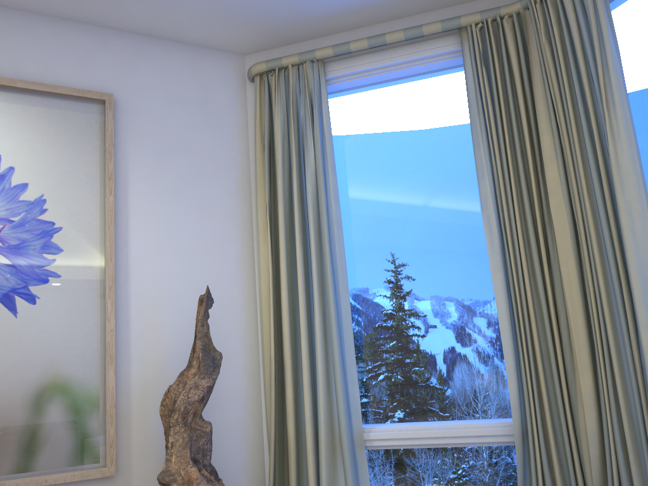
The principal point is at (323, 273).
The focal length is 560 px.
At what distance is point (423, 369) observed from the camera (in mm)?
2222

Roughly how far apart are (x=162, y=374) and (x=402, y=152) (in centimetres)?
133

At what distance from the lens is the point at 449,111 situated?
7.69 feet

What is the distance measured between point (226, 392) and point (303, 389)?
0.33m

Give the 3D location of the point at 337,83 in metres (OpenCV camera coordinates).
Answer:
(0.06, -0.83, 2.45)

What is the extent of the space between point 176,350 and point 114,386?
0.27m

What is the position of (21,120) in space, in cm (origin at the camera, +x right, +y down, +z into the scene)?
(-113, -57, 208)

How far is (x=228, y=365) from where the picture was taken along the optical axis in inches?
89.7

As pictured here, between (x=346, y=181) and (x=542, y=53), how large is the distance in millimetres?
898

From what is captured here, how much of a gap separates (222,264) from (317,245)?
414 mm

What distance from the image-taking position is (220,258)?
2347mm

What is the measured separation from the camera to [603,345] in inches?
72.7

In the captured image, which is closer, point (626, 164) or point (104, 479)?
point (626, 164)

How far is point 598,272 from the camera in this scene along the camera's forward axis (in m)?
1.87

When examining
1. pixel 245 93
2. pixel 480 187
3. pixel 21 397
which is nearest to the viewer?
pixel 21 397

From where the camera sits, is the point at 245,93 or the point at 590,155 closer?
the point at 590,155

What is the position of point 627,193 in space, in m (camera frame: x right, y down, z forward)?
(0.97, -0.25, 1.79)

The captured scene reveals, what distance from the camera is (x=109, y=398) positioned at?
2026mm

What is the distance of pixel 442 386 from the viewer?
2.19 meters

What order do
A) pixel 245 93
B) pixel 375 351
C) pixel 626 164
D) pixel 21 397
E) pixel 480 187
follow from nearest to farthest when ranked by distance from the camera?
pixel 626 164
pixel 21 397
pixel 480 187
pixel 375 351
pixel 245 93

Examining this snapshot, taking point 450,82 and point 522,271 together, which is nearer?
point 522,271

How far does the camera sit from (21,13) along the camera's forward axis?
216cm

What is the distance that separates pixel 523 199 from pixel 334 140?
0.85m
